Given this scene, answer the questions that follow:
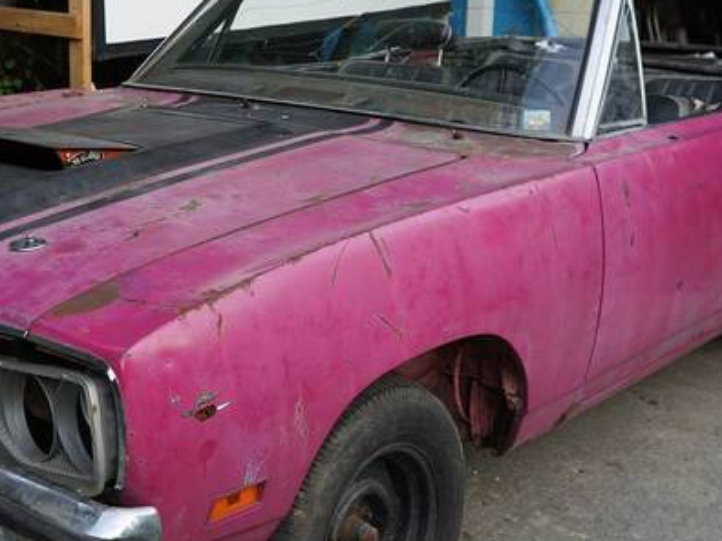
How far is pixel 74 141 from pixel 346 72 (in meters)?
1.04

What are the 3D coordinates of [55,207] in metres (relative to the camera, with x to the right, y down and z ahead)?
(-0.67, -0.14, 2.92)

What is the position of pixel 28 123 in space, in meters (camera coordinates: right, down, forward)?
(-0.96, -0.43, 3.84)

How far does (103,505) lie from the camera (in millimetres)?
2350

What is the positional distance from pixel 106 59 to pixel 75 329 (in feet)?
12.8

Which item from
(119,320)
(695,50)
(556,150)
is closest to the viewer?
(119,320)

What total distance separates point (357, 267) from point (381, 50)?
1.54m

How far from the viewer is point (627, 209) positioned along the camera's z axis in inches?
141

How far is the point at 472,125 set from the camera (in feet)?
12.3

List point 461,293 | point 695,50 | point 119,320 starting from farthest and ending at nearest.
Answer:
point 695,50 > point 461,293 > point 119,320

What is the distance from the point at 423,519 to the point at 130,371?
1119mm

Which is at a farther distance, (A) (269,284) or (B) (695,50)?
(B) (695,50)

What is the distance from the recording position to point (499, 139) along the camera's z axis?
3.67 meters

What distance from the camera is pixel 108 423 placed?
90.7 inches

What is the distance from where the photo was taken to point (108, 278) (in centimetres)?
253

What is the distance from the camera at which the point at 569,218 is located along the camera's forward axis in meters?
3.36

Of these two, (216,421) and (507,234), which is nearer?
(216,421)

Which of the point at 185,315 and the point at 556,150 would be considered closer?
the point at 185,315

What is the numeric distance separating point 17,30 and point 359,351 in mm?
3939

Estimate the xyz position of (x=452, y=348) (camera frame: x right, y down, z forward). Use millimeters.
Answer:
(215, 184, 3214)

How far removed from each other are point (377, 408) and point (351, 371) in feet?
0.58

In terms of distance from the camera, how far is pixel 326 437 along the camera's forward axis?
273cm

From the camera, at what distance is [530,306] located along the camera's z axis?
323cm
